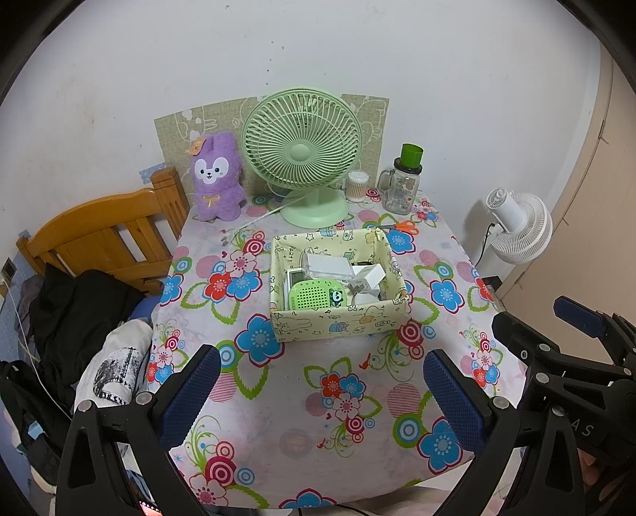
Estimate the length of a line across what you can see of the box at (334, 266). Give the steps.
Real size ≈ 17.7 cm
Endpoints: (331, 229), (342, 336)
Size in the image = sqrt((342 - 331)^2 + (336 - 229)^2) = 108 px
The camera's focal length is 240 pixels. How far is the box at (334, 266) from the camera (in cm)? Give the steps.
Distance = focal length * real size / size in the image = 240 * 17.7 / 108 = 39.3 cm
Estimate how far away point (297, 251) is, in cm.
42.5
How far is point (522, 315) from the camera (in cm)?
110.3
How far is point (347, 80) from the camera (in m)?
0.435
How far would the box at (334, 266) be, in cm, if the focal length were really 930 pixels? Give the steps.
Distance = focal length * real size / size in the image = 930 * 17.7 / 108 = 152.4 cm
